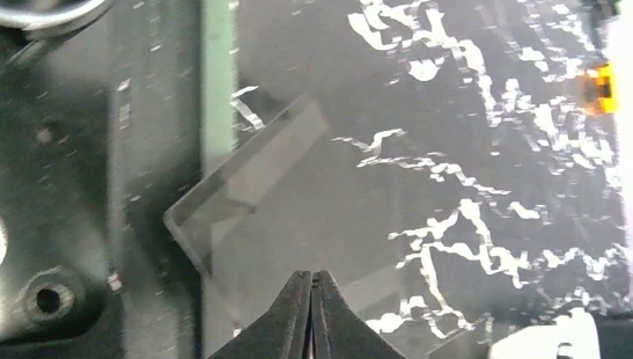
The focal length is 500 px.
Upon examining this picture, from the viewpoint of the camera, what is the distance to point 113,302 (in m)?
0.14

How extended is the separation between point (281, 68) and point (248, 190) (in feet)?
0.17

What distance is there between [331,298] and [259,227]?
0.06 m

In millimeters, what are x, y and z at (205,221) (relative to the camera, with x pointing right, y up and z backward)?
(-35, -13, -156)

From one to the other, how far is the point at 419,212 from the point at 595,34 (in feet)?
1.87

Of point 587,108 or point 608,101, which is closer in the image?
point 587,108

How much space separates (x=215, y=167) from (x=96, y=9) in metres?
0.06

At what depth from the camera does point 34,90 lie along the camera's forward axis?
121 mm

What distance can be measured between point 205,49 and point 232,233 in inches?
2.55

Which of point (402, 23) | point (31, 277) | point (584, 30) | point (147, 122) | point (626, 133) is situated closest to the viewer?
point (31, 277)

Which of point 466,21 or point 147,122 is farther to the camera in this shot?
point 466,21

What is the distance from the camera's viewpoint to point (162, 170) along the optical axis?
0.533 ft

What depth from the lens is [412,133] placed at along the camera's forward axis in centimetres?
26.4

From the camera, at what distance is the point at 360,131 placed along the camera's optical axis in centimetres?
22.9

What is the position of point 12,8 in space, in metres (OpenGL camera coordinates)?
(-0.065, 0.036, -0.109)

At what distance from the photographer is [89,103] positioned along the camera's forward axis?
13.1cm

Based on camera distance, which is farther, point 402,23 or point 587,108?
point 587,108

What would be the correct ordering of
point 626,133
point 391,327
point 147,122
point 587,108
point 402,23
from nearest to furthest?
point 147,122, point 391,327, point 402,23, point 587,108, point 626,133

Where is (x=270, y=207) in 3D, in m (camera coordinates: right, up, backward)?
(-0.016, -0.010, -0.178)

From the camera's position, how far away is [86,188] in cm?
12.7

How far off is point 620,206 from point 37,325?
74.9 cm

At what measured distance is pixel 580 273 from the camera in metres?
0.49

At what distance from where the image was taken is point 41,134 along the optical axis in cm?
12.1
